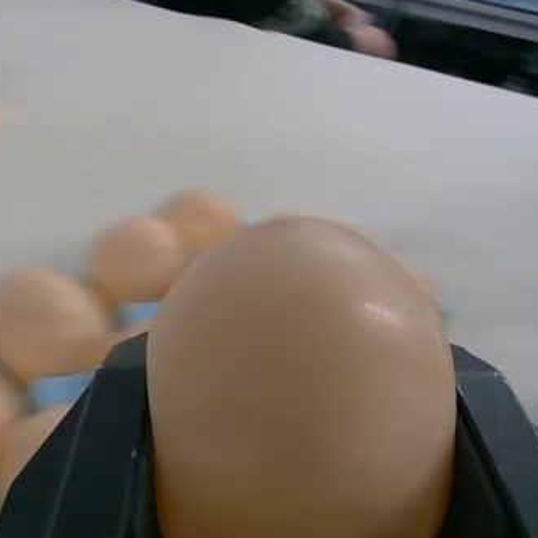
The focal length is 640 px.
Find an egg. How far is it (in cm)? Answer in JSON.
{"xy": [302, 371], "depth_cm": 6.7}
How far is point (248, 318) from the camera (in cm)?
6.9
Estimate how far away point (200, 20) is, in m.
0.769
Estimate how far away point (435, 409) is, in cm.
7.0
